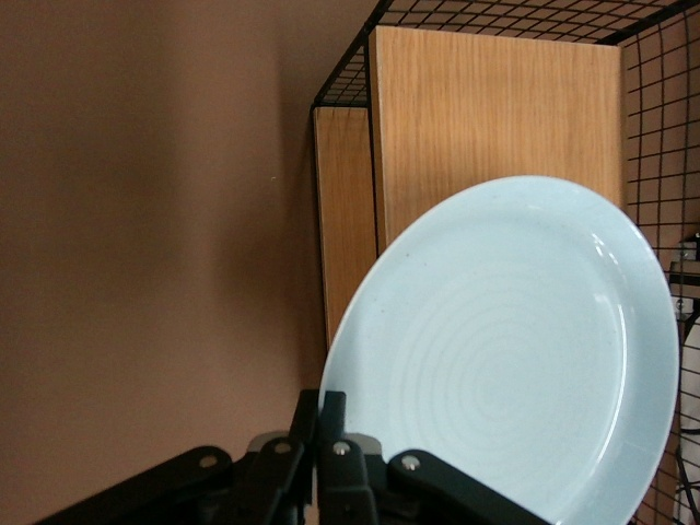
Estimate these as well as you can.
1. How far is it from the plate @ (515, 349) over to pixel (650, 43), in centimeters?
approx. 45.4 centimeters
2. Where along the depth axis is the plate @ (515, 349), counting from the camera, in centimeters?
approx. 17.0 centimeters
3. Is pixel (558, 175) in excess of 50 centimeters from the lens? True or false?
false
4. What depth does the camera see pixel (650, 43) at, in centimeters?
approx. 44.2 centimeters
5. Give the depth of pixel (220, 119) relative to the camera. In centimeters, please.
approx. 33.0 centimeters
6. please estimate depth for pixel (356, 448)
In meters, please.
approx. 0.118 meters
